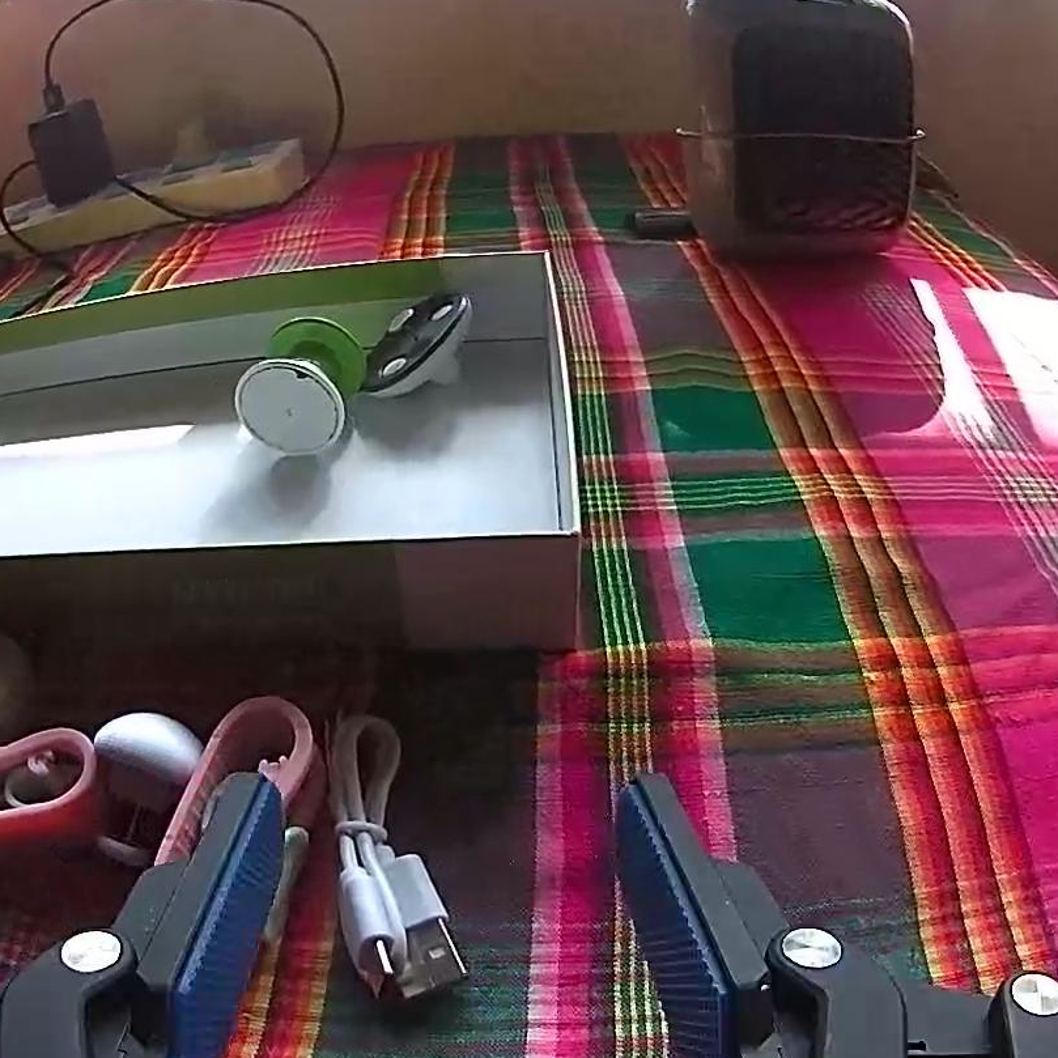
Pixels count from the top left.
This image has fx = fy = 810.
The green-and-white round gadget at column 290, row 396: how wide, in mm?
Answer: 30 millimeters
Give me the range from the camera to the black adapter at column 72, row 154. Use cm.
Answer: 43.8 centimeters
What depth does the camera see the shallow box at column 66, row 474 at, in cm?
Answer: 25.7 centimeters
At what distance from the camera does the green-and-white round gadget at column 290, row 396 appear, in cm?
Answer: 23.0 centimeters
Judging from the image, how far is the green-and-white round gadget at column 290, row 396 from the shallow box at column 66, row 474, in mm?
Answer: 92 millimeters
